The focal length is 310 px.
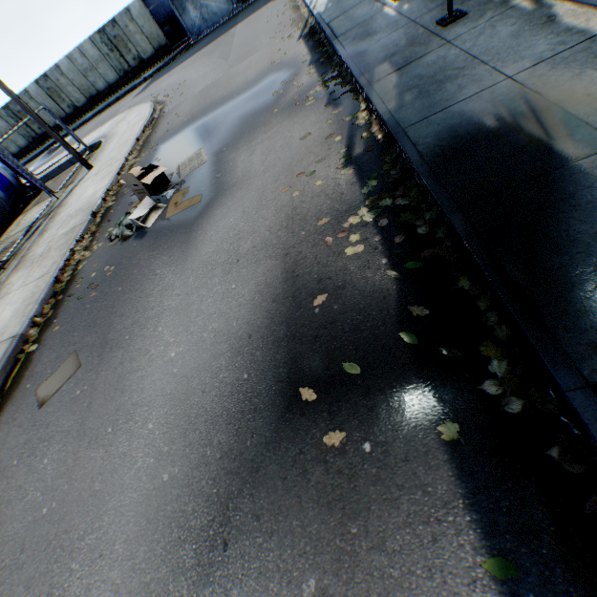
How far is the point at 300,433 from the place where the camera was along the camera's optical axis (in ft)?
8.73

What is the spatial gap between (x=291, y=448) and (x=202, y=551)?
3.45 feet

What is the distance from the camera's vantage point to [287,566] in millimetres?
2166

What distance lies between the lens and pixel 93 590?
2.69 metres

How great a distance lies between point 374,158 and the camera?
4473mm

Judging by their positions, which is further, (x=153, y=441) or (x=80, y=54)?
(x=80, y=54)

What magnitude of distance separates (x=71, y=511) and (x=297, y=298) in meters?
3.33

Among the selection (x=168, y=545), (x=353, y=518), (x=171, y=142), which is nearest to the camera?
(x=353, y=518)

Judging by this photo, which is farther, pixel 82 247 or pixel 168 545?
pixel 82 247

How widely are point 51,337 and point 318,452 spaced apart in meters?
5.87

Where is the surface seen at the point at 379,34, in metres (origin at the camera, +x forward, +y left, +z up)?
(6.63, -1.77, 5.75)

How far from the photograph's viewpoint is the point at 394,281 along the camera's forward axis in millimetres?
3117

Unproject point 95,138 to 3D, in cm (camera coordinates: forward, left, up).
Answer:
(1623, 1079, 847)

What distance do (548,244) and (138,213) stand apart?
7179mm

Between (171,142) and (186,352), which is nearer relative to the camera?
(186,352)

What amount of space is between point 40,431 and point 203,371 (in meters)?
2.80

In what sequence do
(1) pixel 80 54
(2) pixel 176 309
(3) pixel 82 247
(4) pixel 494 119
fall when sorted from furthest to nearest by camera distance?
(1) pixel 80 54
(3) pixel 82 247
(2) pixel 176 309
(4) pixel 494 119

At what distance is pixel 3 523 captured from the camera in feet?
11.9

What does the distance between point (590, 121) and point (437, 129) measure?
1495 mm

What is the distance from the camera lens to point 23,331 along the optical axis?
606 cm

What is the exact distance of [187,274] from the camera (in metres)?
4.93

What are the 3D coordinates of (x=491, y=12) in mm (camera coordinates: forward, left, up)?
(4980, -3171, 4691)

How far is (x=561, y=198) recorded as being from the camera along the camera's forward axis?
2600 millimetres
